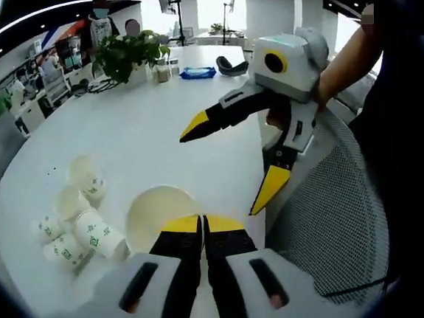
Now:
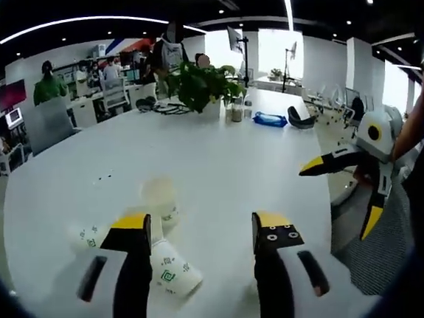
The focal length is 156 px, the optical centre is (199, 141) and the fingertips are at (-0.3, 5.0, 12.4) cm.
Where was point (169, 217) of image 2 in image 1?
[94, 189]
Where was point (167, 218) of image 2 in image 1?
[92, 191]
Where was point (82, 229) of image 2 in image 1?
[40, 221]
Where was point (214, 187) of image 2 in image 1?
[137, 151]
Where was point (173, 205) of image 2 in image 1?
[93, 178]
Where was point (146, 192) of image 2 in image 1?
[70, 171]
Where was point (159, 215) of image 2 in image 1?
[79, 189]
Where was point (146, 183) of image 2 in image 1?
[71, 163]
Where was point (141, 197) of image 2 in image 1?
[68, 177]
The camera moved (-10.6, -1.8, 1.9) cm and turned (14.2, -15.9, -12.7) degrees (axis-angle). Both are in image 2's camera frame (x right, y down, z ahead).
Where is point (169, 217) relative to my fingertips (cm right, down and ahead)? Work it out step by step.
In image 1: (94, 189)
Lens distortion: too large to triangulate
Depth by eye ≈ 25.6 cm
Right of the camera ≈ -5.5 cm
Down from the camera ≈ 13.8 cm
From the fingertips = (right, down, depth) - fingertips = (-5.5, 13.8, 25.6) - (-0.3, 5.0, 12.4) = (-5.2, 8.8, 13.2) cm
Is that point where the fingertips would close? no
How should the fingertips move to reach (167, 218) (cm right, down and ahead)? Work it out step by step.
In image 1: (92, 191)
Lens distortion: too large to triangulate
Depth by eye ≈ 25.5 cm
Right of the camera ≈ -6.0 cm
Down from the camera ≈ 14.1 cm
From the fingertips = (right, down, depth) - fingertips = (-6.0, 14.1, 25.5) - (-0.3, 5.0, 12.4) = (-5.7, 9.1, 13.1) cm
Is that point where the fingertips would close? no
